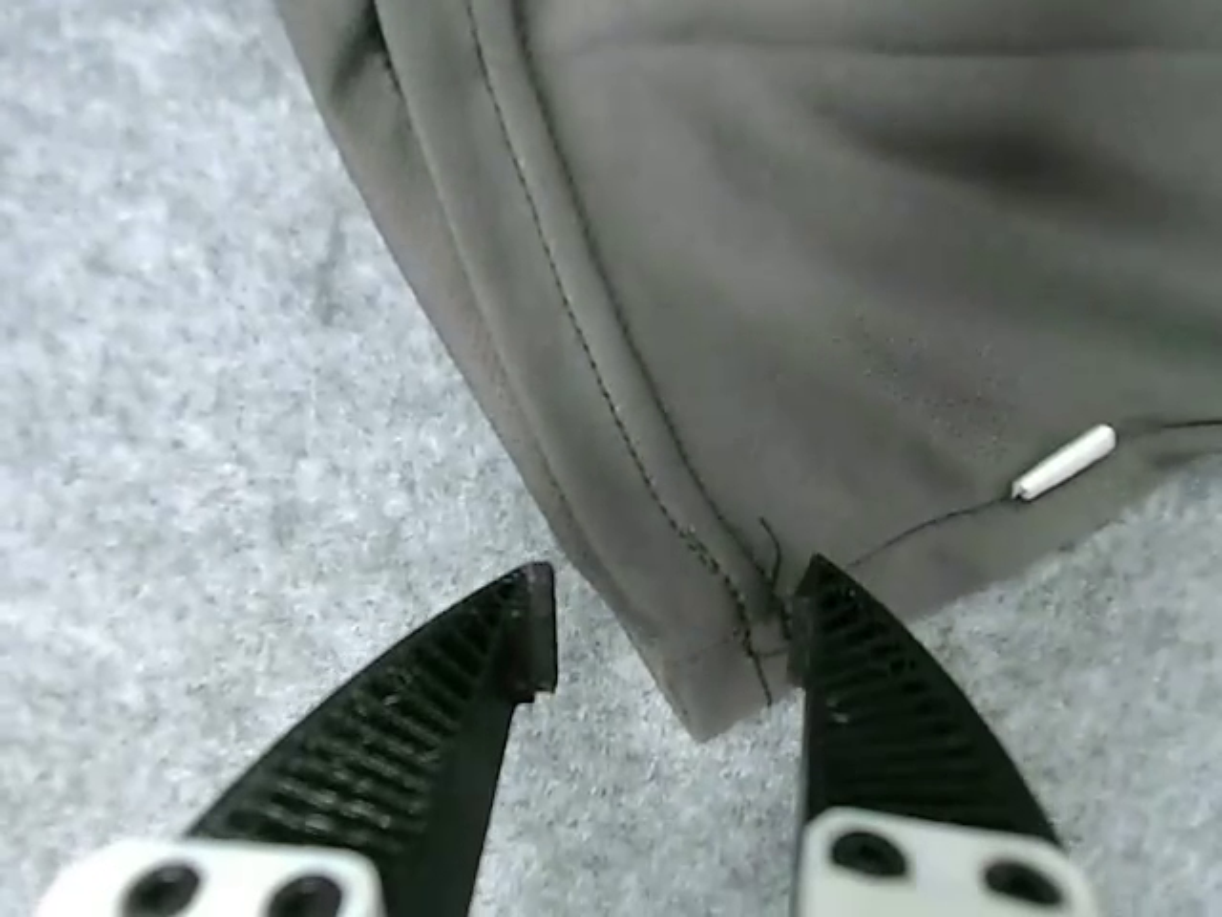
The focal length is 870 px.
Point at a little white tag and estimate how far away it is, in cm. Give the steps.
Pixel: (1064, 465)
Edges: (1010, 497), (1114, 432)
Size in pixels = √((1114 − 1010)² + (497 − 432)²) = 123 px
Actual size ≈ 2.0 cm
Depth = focal length × actual size / size in pixels = 870 × 2.0 / 123 = 14.1 cm
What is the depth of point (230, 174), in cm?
13.2
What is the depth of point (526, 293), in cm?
13.1
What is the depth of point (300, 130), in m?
0.132
